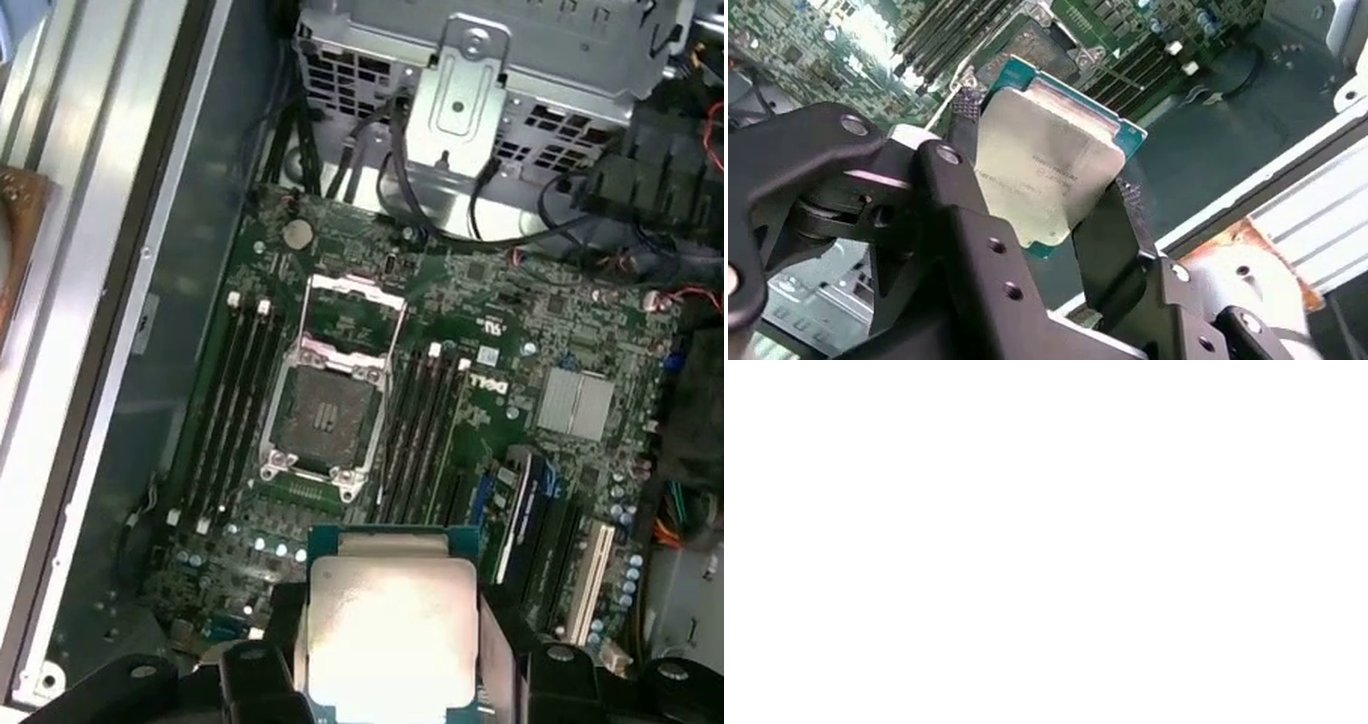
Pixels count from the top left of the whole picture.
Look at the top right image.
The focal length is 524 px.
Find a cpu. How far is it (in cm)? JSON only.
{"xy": [1046, 173], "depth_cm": 14.6}
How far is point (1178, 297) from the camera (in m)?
0.110
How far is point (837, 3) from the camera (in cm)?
36.4
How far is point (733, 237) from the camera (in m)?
0.070
